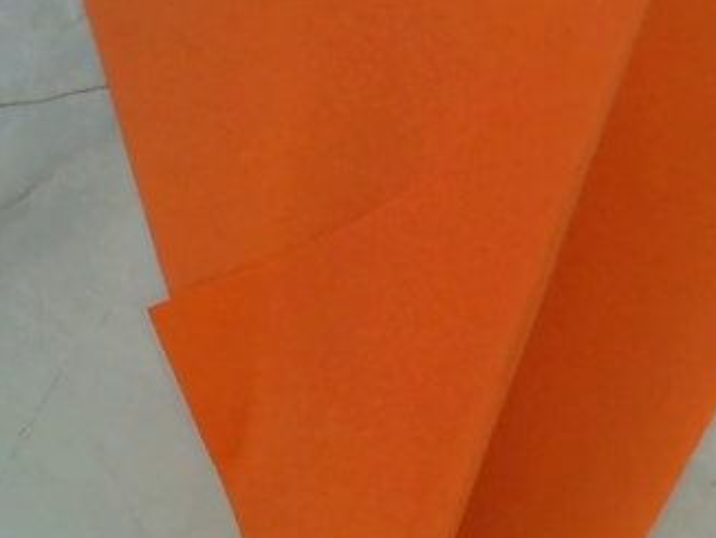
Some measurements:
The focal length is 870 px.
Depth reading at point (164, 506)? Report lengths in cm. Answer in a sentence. It's about 11.6 cm away.
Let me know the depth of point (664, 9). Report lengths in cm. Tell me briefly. Close to 11.1 cm.
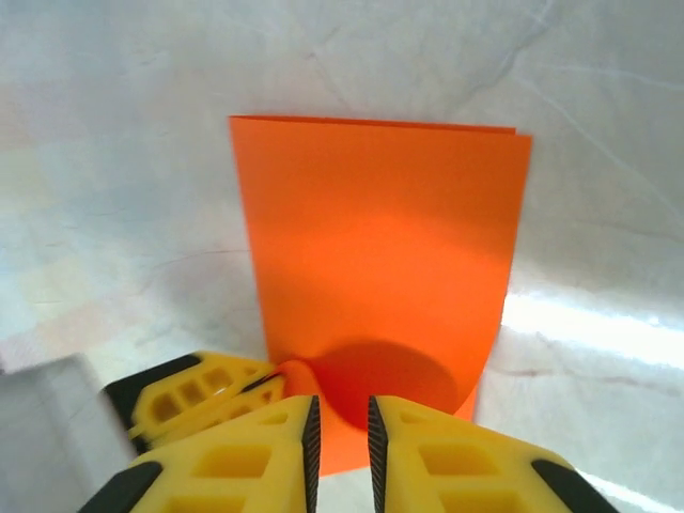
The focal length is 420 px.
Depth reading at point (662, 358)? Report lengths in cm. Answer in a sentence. It's about 10.0 cm away.
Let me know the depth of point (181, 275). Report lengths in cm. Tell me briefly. Close to 20.9 cm.
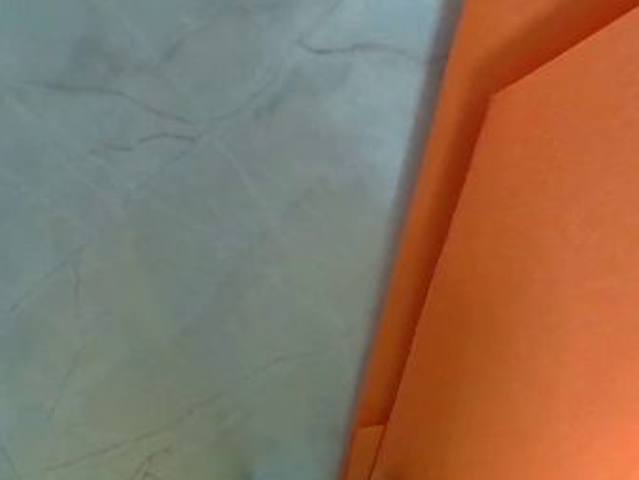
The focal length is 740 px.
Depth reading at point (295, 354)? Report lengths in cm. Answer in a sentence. It's about 8.4 cm away.
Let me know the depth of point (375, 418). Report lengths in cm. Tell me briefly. Close to 8.9 cm.
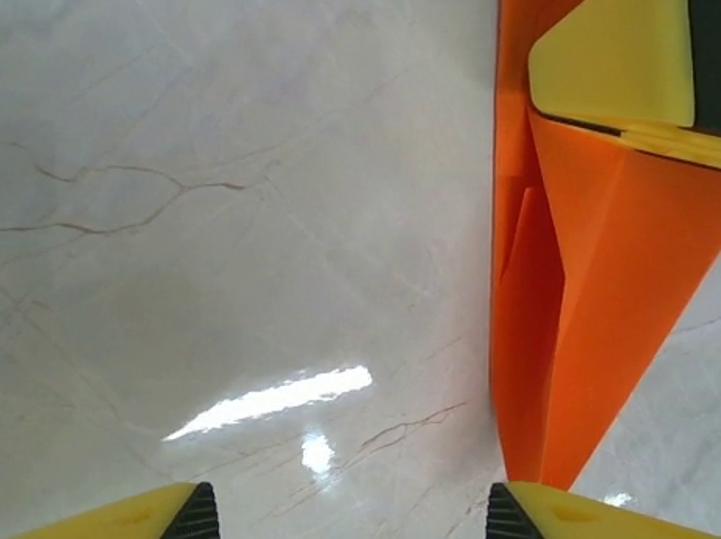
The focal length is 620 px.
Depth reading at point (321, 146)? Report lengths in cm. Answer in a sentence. It's about 12.7 cm away.
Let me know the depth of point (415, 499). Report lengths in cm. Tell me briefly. Close to 15.4 cm.
